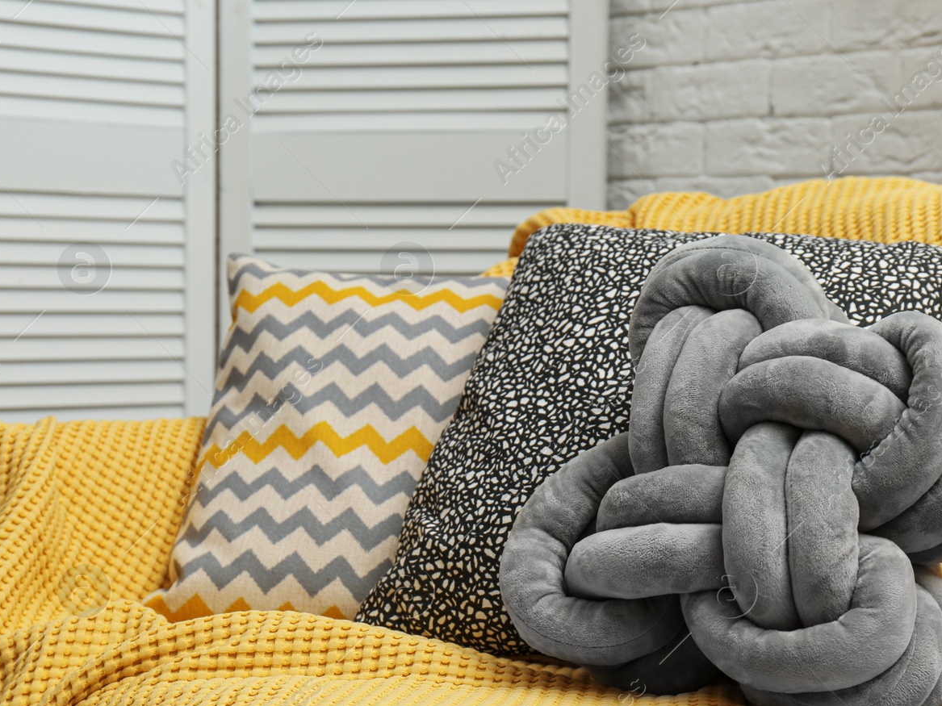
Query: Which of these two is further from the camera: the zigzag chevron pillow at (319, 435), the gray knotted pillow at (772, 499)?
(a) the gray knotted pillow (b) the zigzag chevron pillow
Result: (b) the zigzag chevron pillow
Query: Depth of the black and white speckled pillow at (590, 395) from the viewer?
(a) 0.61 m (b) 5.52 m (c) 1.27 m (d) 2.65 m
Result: (c) 1.27 m
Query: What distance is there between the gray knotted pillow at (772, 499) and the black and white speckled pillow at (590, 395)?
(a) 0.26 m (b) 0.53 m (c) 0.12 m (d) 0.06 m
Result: (a) 0.26 m
